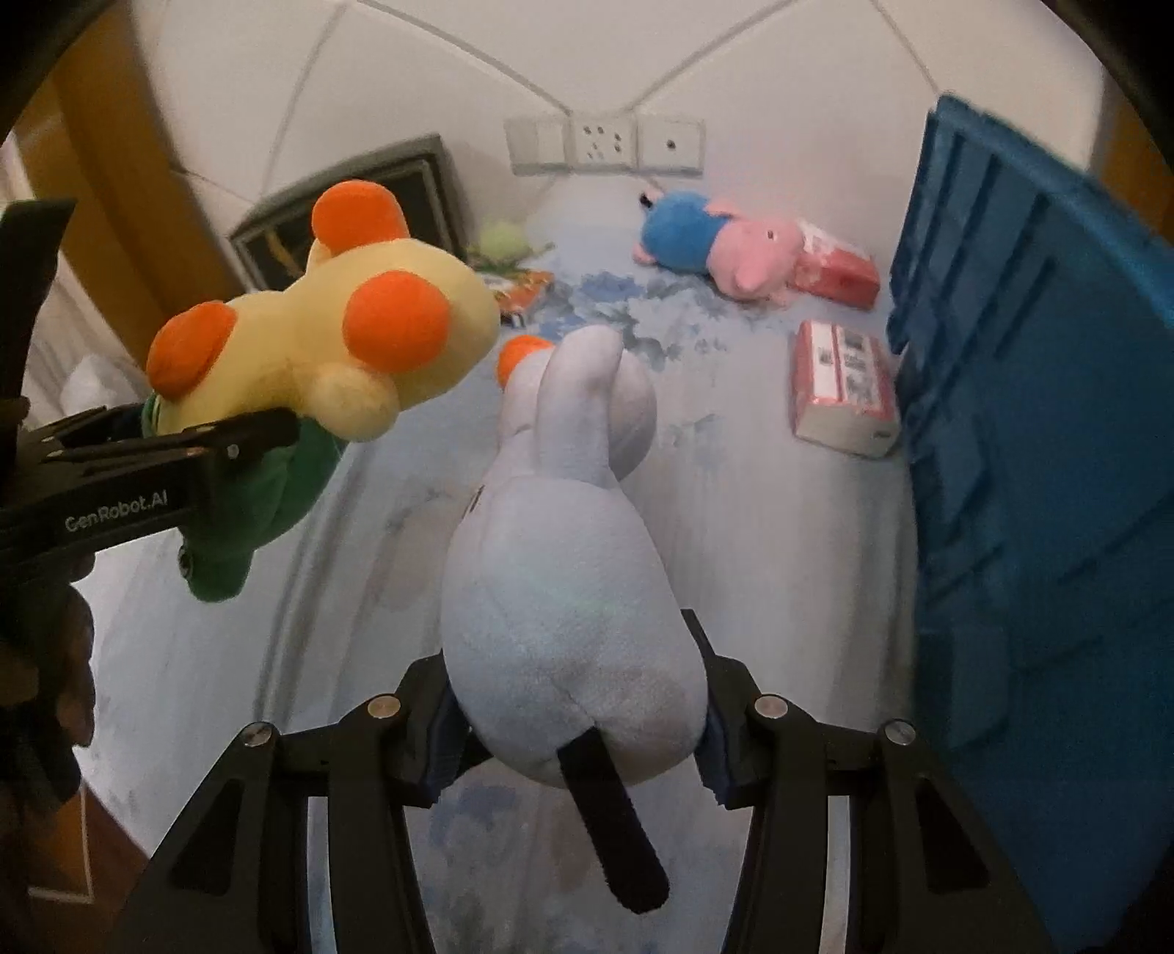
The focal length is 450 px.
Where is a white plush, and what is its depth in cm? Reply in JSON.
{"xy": [564, 634], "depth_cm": 7.6}
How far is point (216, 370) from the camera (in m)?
0.121
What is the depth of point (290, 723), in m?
0.261
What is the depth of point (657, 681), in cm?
7.6
